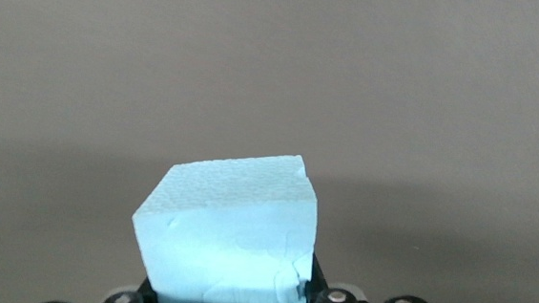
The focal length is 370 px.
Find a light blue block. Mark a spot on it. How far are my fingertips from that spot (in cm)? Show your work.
Where the fingertips would meet: at (241, 281), depth ≈ 16.4 cm
Light blue block: at (226, 227), depth ≈ 11.7 cm
Forward = object depth − fingertip depth = 11.7 − 16.4 = -4.7 cm
Right of the fingertips ≈ -0.2 cm
Down from the fingertips ≈ -3.5 cm
Total distance = √(forward² + right² + down²) = √((-4.7)² + (-0.2)² + (-3.5)²) = 5.9 cm
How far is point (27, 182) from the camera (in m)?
0.370
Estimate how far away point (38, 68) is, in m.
0.351
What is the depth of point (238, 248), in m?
0.118
